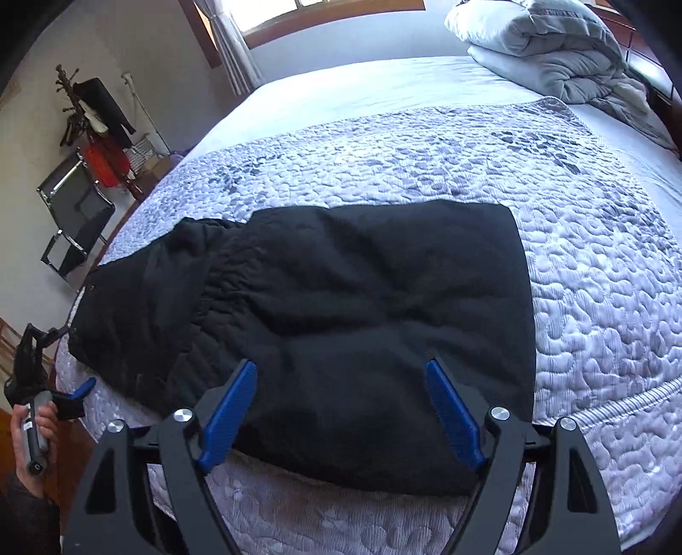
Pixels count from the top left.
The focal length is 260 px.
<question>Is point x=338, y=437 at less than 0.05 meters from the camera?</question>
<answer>no</answer>
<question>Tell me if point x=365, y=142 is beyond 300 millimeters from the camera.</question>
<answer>yes</answer>
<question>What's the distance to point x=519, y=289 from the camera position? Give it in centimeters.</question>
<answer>15.3 centimeters</answer>
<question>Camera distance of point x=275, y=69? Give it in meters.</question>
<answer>1.393 meters</answer>
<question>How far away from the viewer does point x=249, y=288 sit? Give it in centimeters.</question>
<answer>20.1 centimeters</answer>
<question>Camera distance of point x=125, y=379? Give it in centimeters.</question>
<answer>22.1 centimeters</answer>
